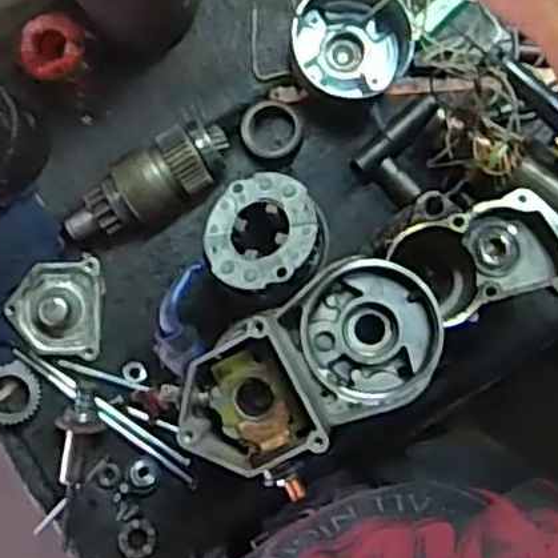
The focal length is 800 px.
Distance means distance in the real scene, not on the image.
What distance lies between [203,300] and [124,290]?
0.327ft

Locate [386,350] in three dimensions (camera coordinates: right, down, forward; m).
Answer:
(0.071, 0.047, 0.531)

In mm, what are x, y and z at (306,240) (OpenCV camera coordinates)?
(18, -25, 519)

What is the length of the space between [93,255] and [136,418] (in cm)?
13.9

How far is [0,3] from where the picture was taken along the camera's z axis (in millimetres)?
650

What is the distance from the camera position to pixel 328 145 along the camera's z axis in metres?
0.657

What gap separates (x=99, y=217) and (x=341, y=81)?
0.223 metres

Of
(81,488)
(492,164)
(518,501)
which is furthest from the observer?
(81,488)

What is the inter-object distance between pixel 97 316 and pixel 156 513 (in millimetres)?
167

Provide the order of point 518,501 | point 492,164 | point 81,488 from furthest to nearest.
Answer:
point 81,488 → point 492,164 → point 518,501

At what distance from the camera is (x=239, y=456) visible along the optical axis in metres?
0.460

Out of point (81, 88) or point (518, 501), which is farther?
point (81, 88)

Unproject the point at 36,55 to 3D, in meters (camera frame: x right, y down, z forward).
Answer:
(-0.189, -0.174, 0.618)

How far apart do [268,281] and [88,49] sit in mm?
284

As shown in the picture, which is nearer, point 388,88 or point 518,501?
point 518,501

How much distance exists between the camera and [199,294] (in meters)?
0.598

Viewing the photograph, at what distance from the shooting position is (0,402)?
0.658 m

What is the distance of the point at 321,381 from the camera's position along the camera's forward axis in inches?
20.41

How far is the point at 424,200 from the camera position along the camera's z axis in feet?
2.073

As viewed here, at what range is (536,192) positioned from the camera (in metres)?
0.590

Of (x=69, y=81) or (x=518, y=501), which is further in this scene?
(x=69, y=81)

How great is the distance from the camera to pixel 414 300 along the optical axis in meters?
0.525

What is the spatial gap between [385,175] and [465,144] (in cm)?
6.8
